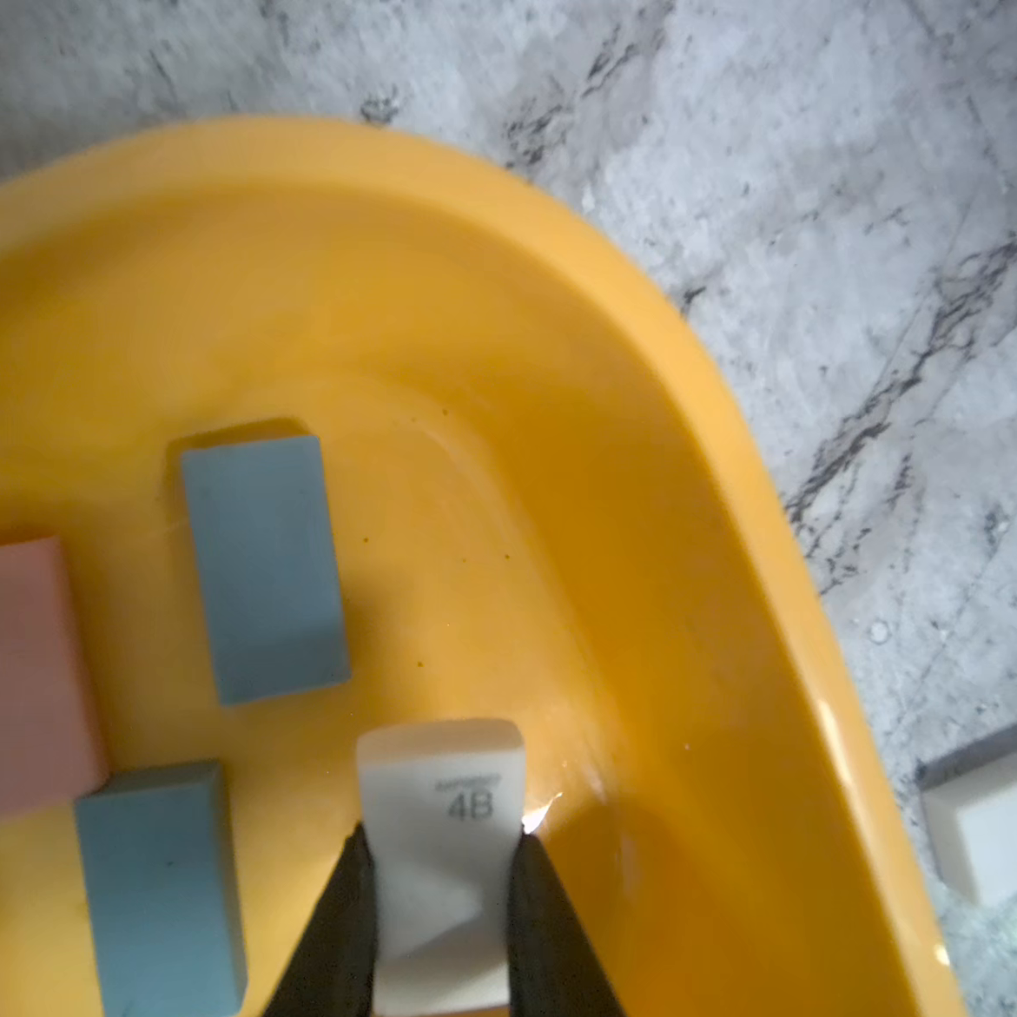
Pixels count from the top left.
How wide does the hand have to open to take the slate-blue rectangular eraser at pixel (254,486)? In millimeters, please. 23 mm
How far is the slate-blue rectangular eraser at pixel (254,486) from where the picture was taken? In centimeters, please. 10.0 cm
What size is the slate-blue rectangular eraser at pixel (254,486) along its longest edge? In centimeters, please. 4.2 cm
